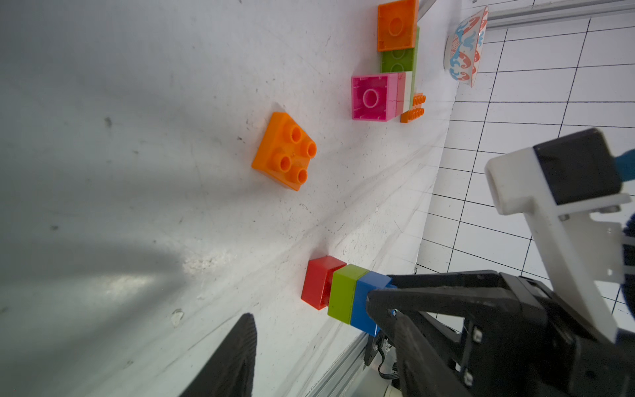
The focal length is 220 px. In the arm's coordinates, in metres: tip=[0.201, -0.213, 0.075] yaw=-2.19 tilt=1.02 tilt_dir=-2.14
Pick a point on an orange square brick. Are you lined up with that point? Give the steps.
Orange square brick: pixel (287, 149)
Where the gripper would land if it went straight down: (238, 272)
Gap right in the picture ≈ 0.036 m
Gap up in the picture ≈ 0.058 m
Picture right, in the arm's axes = (cos(yaw), sin(yaw)) = (cos(-2.19), sin(-2.19)) = (-0.580, -0.814)
Picture up, in the arm's axes = (-sin(yaw), cos(yaw)) = (0.814, -0.580)
Move = gap right × picture right + gap up × picture up = 0.036 × (-0.580, -0.814) + 0.058 × (0.814, -0.580) = (0.026, -0.063) m
Goal = tip + move = (0.201, -0.213) + (0.026, -0.063) = (0.227, -0.276) m
Length of the move = √(0.026² + (-0.063)²) = 0.068 m
Lined up (within 0.02 m)? 0.068 ≥ 0.02, so no
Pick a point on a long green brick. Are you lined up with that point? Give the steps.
Long green brick: pixel (347, 276)
Where the gripper would land if it went straight down: (238, 272)
Gap right in the picture ≈ 0.066 m
Gap up in the picture ≈ -0.037 m
Picture right, in the arm's axes = (cos(yaw), sin(yaw)) = (cos(-2.19), sin(-2.19)) = (-0.580, -0.814)
Picture up, in the arm's axes = (-sin(yaw), cos(yaw)) = (0.814, -0.580)
Move = gap right × picture right + gap up × picture up = 0.066 × (-0.580, -0.814) + (-0.037) × (0.814, -0.580) = (-0.068, -0.032) m
Goal = tip + move = (0.201, -0.213) + (-0.068, -0.032) = (0.133, -0.245) m
Length of the move = √((-0.068)² + (-0.032)²) = 0.075 m
Lined up (within 0.02 m)? 0.075 ≥ 0.02, so no
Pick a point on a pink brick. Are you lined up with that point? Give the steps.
Pink brick: pixel (373, 88)
Where the gripper would land if it went straight down: (238, 272)
Gap right in the picture ≈ 0.126 m
Gap up in the picture ≈ 0.086 m
Picture right, in the arm's axes = (cos(yaw), sin(yaw)) = (cos(-2.19), sin(-2.19)) = (-0.580, -0.814)
Picture up, in the arm's axes = (-sin(yaw), cos(yaw)) = (0.814, -0.580)
Move = gap right × picture right + gap up × picture up = 0.126 × (-0.580, -0.814) + 0.086 × (0.814, -0.580) = (-0.003, -0.152) m
Goal = tip + move = (0.201, -0.213) + (-0.003, -0.152) = (0.198, -0.365) m
Length of the move = √((-0.003)² + (-0.152)²) = 0.152 m
Lined up (within 0.02 m)? 0.152 ≥ 0.02, so no
